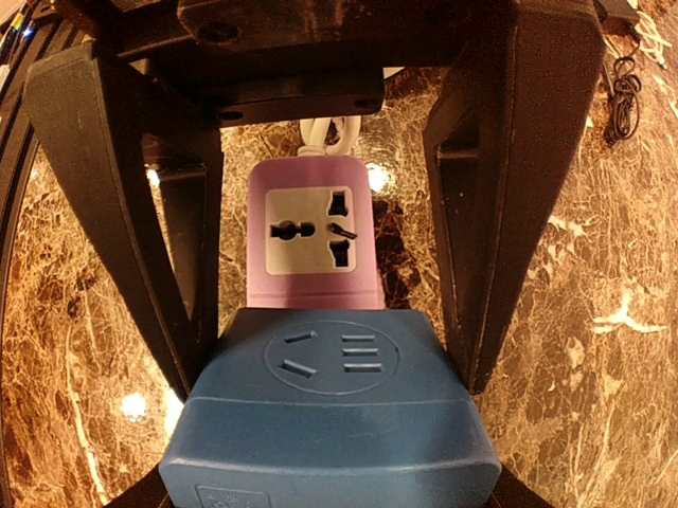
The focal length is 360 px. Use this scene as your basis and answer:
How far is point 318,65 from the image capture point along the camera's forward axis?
0.250 feet

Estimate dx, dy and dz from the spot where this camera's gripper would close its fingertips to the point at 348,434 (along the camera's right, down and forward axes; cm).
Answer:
(0.3, -1.9, -3.3)

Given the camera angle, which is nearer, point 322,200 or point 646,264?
point 322,200

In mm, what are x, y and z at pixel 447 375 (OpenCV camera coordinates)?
(27, 27, 75)

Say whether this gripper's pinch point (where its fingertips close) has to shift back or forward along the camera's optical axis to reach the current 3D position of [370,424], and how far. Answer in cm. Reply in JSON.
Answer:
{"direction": "back", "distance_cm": 3.1}

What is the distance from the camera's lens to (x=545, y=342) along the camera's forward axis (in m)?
0.16

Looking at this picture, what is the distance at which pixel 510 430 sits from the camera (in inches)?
5.88

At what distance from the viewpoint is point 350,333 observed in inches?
3.56

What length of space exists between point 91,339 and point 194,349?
4.88 inches

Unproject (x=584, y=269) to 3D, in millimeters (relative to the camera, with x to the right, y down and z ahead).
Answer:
(139, 8, 164)

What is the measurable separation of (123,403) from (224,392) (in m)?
0.12

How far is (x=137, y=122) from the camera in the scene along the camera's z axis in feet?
0.17

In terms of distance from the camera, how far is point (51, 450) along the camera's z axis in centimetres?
14.5

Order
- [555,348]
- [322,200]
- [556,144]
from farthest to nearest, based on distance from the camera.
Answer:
[555,348] → [322,200] → [556,144]

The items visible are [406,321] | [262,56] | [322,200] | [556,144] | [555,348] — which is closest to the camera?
[556,144]

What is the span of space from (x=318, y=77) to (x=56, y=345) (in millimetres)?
189

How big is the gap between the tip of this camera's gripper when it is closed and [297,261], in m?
0.06

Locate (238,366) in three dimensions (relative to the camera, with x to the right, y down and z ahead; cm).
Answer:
(-2.0, 2.5, 7.7)

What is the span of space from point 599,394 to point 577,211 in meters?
0.10

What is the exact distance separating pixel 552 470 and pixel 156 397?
0.680 ft

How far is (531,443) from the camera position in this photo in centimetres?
14.8

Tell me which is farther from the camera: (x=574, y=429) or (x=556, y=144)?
(x=574, y=429)

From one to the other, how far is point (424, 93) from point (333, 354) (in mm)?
159

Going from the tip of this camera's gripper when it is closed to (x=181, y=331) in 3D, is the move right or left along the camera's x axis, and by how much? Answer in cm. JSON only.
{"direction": "left", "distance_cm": 3.2}

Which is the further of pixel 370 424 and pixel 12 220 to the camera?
pixel 12 220

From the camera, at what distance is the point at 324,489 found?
5.4 cm

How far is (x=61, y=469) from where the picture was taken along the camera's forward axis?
0.14 metres
